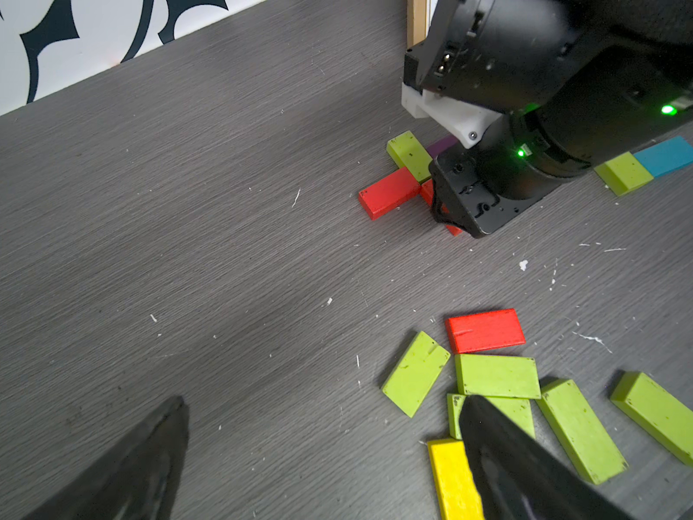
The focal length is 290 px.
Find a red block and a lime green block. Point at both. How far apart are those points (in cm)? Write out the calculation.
Red block: at (486, 331), depth ≈ 24.9 cm
Lime green block: at (636, 388), depth ≈ 22.7 cm
Offset in the image plane ≈ 11.2 cm
Depth offset = 24.9 - 22.7 = 2.2 cm
Total distance = sqrt(offset in the image plane^2 + depth offset^2) = sqrt(11.2^2 + 2.2^2) = 11.4 cm
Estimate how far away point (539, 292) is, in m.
0.271
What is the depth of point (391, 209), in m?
0.311
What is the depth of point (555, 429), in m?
0.227
